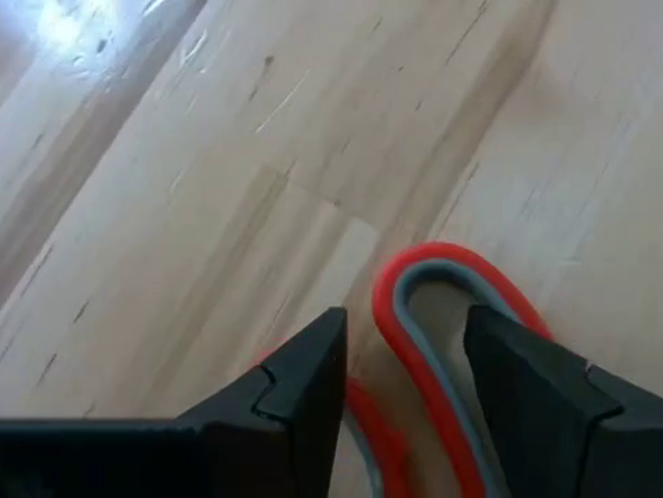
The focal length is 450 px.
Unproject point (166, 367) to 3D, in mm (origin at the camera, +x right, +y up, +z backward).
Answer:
(-45, -32, -126)

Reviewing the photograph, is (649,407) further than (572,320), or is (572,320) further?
(572,320)

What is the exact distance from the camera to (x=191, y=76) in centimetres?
13.9

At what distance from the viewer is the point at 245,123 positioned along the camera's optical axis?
0.434 ft

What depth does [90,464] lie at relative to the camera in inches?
1.46

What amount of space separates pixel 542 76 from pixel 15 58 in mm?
165

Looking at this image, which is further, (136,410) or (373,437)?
(136,410)

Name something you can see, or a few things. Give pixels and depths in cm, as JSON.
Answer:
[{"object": "red-handled scissors", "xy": [445, 299], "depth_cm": 10.9}]

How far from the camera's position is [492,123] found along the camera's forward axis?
0.12 meters

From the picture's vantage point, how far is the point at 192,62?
14.0 centimetres

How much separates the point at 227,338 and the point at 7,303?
0.07 metres

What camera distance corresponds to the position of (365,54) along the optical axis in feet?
0.41

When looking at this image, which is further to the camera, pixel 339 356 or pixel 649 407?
pixel 339 356

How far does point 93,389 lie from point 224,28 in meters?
0.11

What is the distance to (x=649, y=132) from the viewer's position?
104 millimetres

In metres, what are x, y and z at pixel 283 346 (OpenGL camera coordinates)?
(-0.008, -0.018, -0.082)

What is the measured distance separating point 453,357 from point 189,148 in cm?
9.5

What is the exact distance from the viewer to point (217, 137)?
0.13 m
